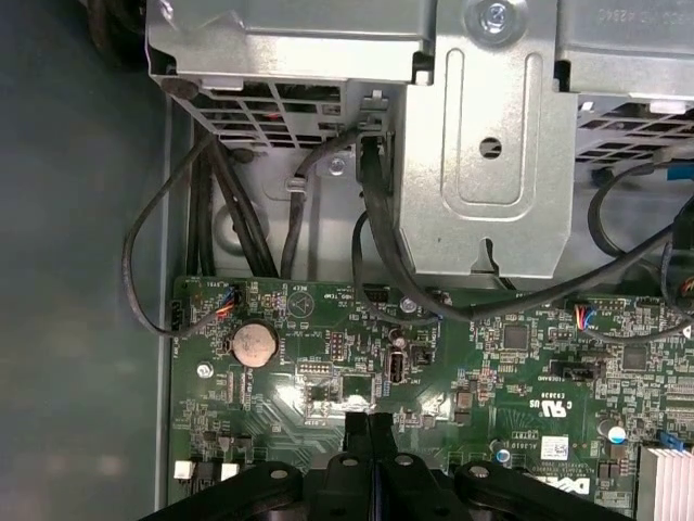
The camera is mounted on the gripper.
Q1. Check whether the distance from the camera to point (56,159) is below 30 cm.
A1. Yes

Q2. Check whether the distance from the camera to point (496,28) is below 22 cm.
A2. Yes

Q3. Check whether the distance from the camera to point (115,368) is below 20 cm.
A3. Yes

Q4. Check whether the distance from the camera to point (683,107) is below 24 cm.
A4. Yes

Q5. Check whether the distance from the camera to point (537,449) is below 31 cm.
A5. Yes

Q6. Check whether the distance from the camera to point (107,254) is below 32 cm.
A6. Yes

